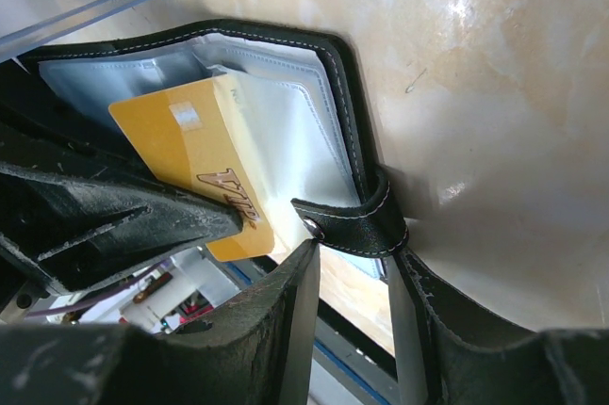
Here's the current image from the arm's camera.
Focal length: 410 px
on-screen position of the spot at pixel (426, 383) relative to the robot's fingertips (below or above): below
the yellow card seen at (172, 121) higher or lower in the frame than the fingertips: higher
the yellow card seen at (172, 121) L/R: left
